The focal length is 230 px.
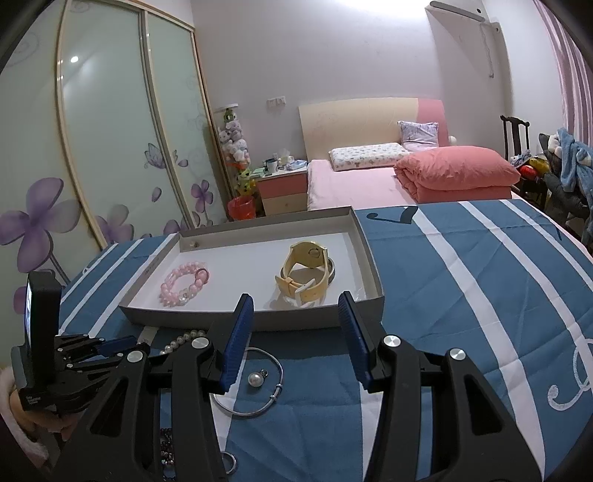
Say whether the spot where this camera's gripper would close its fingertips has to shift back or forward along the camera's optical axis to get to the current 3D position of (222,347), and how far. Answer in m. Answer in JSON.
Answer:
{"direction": "back", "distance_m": 0.054}

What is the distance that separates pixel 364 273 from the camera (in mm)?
264

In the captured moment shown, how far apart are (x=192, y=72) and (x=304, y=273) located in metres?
2.339

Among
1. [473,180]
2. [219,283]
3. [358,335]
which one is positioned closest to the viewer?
[358,335]

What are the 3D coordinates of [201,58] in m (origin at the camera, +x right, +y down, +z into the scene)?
(-0.976, -1.883, 1.656)

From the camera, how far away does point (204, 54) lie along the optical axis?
1.631m

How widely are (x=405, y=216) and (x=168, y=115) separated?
1.745 metres

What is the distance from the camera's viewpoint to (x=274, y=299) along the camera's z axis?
10.19 inches

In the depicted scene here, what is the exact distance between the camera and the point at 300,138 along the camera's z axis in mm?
2069

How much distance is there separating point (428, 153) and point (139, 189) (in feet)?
5.579

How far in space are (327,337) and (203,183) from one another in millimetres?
1944

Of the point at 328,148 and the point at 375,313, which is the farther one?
the point at 328,148

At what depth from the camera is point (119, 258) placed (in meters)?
0.446

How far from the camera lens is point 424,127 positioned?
1.724 meters

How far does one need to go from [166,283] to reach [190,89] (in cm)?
210.3

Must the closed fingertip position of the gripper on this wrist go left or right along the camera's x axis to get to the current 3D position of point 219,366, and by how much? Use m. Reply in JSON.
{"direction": "left", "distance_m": 0.028}

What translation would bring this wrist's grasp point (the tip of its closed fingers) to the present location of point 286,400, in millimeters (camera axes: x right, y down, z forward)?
(-9, 92, 23)

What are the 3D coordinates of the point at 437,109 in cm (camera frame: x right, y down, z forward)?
(140.9, -130.3, 167.3)

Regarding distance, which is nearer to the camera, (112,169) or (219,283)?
(219,283)

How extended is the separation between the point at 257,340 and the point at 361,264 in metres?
0.154

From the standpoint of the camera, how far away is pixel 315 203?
4.219ft

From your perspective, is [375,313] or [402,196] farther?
[402,196]

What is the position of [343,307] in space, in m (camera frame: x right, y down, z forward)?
(0.023, 0.032, 0.106)

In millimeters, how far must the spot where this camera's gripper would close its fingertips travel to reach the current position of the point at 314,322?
87

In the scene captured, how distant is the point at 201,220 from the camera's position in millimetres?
1781

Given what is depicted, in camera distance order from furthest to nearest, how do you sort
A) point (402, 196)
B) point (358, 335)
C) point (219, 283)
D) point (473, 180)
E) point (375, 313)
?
point (402, 196)
point (473, 180)
point (219, 283)
point (375, 313)
point (358, 335)

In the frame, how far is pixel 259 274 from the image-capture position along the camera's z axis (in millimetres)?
304
